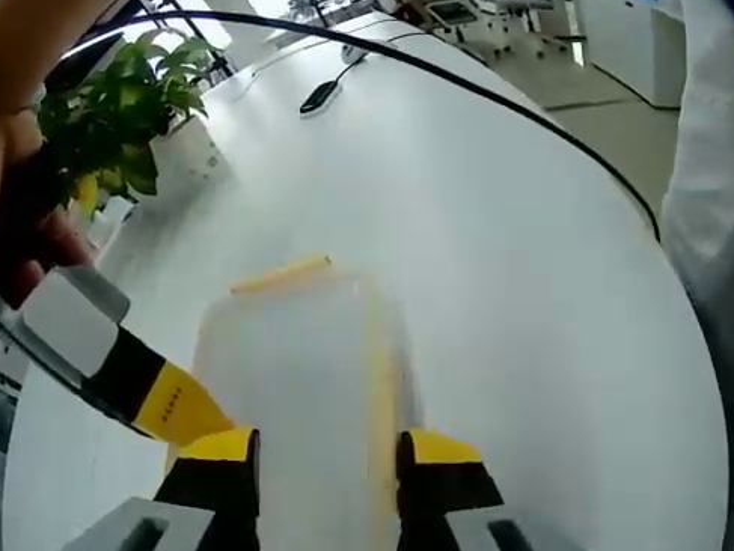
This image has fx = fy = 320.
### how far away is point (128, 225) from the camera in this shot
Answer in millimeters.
569 mm

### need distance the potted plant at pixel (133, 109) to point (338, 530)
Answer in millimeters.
522 mm

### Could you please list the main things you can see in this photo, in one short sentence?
I can see a white table, a leafy potted plant, a pale box-like item with yellowish edges, a black cable, a gripper with yellow and black tips, and part of a person's hand.

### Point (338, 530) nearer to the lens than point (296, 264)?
yes

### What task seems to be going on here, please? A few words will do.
Handling a box-like item with grippers

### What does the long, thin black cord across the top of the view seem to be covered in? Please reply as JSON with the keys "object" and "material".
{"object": "black cord", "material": "plastic or rubber"}

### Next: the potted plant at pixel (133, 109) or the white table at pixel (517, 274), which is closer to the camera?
the white table

